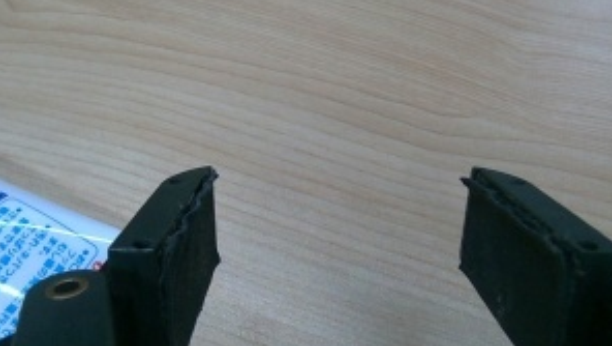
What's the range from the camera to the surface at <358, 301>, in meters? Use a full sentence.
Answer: The range from the camera to the surface at <358, 301> is 0.139 meters.
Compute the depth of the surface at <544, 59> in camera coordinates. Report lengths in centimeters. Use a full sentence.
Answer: Relative to the camera, the surface at <544, 59> sits at a depth of 20.0 centimeters.
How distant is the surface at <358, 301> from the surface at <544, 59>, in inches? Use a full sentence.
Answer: A straight line from the surface at <544, 59> to the surface at <358, 301> would be 5.6 inches long.
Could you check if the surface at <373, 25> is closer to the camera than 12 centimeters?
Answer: No
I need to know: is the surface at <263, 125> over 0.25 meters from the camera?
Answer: No
